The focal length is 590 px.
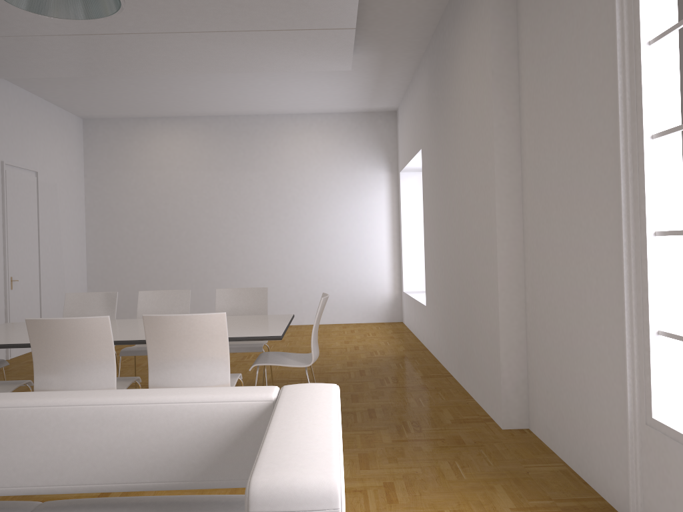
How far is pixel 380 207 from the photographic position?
9.81 m

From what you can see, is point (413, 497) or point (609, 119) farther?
point (413, 497)

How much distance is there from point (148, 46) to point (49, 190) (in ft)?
12.2

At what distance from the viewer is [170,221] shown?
9757 mm

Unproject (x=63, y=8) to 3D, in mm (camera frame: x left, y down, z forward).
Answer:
(1138, -965, 2423)

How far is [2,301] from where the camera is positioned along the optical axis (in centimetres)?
724

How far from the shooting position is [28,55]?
238 inches

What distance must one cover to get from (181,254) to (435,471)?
7.24 meters

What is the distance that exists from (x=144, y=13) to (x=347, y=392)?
3710mm

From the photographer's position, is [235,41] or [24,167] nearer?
[235,41]

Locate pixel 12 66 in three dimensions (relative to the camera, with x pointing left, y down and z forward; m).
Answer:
(3.55, -1.91, 6.37)

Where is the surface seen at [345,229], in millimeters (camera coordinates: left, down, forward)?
(-72, -242, 9802)

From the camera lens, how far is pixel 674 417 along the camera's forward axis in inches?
93.5

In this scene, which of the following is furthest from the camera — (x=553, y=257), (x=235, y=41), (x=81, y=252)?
(x=81, y=252)

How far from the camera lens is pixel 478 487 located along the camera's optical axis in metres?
3.09

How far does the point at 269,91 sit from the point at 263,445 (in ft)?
24.7

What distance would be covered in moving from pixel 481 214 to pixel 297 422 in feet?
10.8

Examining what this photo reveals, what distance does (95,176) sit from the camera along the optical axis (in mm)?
9743

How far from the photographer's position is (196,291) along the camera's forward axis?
976 centimetres

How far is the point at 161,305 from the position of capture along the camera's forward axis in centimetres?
537

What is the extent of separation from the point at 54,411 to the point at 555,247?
9.07 ft

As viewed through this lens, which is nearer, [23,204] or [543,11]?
[543,11]

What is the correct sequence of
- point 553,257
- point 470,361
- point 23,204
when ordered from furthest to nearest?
point 23,204 > point 470,361 > point 553,257
